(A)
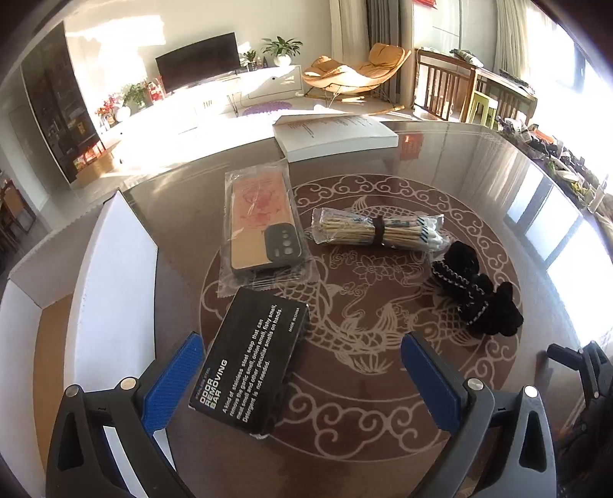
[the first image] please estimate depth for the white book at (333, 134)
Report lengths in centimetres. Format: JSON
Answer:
{"answer_cm": 33.9}
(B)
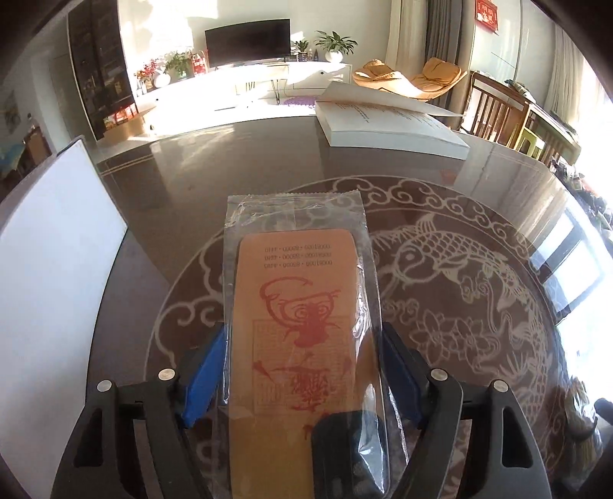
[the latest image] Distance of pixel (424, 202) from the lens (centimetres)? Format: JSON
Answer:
{"answer_cm": 18.2}
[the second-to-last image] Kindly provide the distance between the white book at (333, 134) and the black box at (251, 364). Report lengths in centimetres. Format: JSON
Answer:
{"answer_cm": 35.0}
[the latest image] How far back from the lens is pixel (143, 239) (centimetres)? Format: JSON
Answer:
{"answer_cm": 16.5}
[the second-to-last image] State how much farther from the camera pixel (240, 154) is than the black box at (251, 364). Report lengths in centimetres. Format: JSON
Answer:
{"answer_cm": 23.5}
